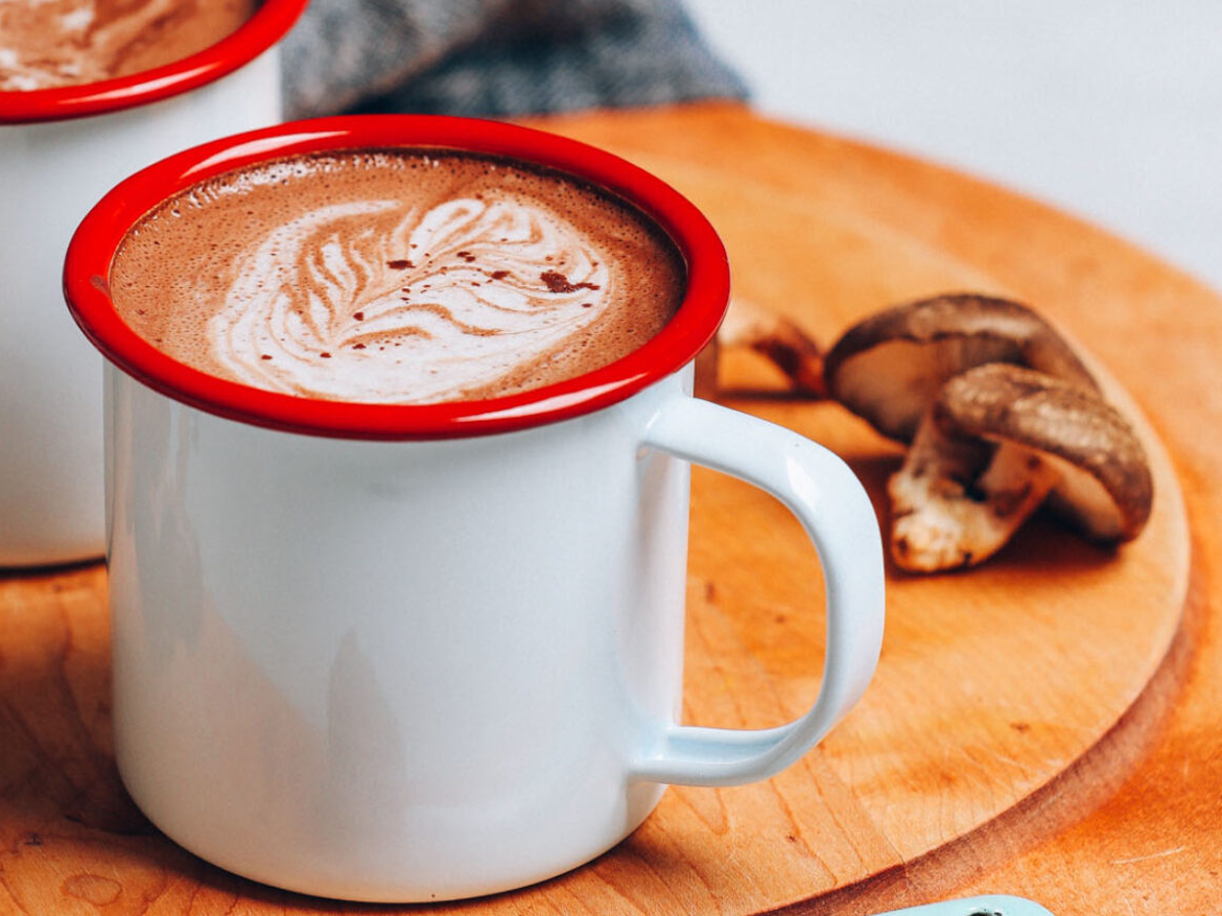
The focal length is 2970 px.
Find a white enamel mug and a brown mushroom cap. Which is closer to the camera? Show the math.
White enamel mug: pixel (430, 579), depth ≈ 37.3 cm
Brown mushroom cap: pixel (937, 353), depth ≈ 48.5 cm
Comparison: 37.3 < 48.5
Answer: white enamel mug
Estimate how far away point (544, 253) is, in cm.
41.2
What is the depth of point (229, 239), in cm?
41.2
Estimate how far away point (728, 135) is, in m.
0.623
